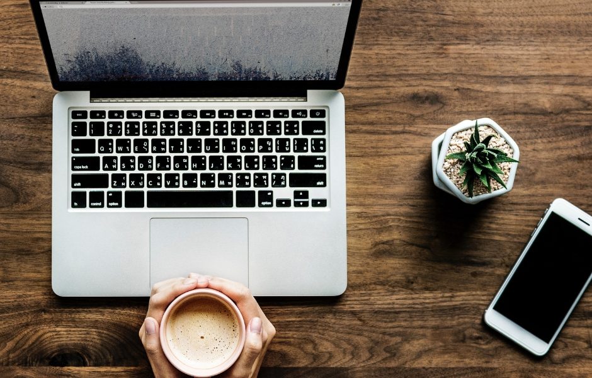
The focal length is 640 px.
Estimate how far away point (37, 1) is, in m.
0.598
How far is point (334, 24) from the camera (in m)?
0.623
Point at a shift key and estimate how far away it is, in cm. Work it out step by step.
Pixel: (90, 180)
Opposite edges: (72, 180), (108, 180)
Apparent span = 108 - 72 = 36 px
Actual span ~ 3.9 cm
Depth = focal length * actual span / apparent span = 640 * 3.9 / 36 = 69.3 cm
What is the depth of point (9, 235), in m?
0.709
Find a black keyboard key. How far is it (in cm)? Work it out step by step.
Pixel: (189, 199)
Opposite edges: (146, 199), (232, 198)
Apparent span = sqrt((232 - 146)**2 + (199 - 198)**2) = 86 px
Actual span ~ 9.2 cm
Depth = focal length * actual span / apparent span = 640 * 9.2 / 86 = 68.5 cm
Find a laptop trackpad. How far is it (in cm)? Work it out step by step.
Pixel: (199, 248)
Opposite edges: (150, 247), (248, 248)
Apparent span = sqrt((248 - 150)**2 + (248 - 247)**2) = 98 px
Actual span ~ 10.6 cm
Depth = focal length * actual span / apparent span = 640 * 10.6 / 98 = 69.2 cm
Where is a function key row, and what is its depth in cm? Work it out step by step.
Pixel: (194, 114)
Opposite edges: (71, 114), (324, 113)
Apparent span = sqrt((324 - 71)**2 + (114 - 113)**2) = 253 px
Actual span ~ 27.0 cm
Depth = focal length * actual span / apparent span = 640 * 27.0 / 253 = 68.3 cm
